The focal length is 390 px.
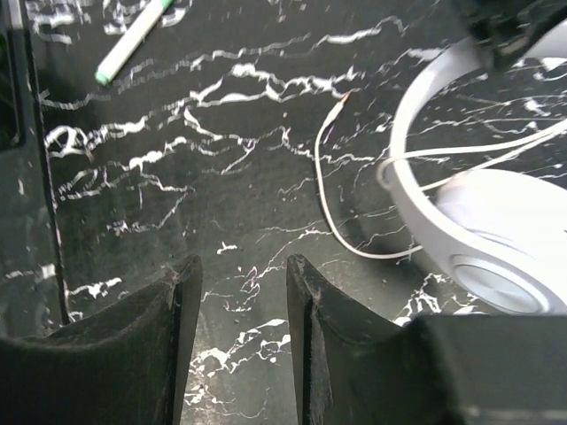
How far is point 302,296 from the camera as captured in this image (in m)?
0.100

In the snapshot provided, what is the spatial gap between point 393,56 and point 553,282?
24.3cm

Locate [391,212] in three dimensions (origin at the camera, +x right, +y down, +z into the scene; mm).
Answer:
(86, 0, 312)

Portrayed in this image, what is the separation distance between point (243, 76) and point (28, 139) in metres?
0.197

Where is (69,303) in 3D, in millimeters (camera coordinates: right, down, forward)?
(-168, 71, 290)

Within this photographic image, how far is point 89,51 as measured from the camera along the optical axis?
0.346 meters

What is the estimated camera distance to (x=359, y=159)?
0.323m

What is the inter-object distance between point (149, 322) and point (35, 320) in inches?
10.73

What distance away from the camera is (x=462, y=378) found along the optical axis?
3.1 centimetres

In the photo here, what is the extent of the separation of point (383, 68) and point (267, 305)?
0.746ft

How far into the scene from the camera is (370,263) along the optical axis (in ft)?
0.991

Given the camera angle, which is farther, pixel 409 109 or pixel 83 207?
pixel 83 207

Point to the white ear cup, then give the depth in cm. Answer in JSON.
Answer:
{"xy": [524, 239], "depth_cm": 18.0}

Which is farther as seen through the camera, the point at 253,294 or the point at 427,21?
the point at 427,21

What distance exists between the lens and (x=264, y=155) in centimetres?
32.3

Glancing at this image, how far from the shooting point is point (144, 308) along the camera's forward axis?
0.286ft

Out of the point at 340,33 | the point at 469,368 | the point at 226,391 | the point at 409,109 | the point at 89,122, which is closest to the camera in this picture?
the point at 469,368

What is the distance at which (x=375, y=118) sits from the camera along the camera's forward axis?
332 mm
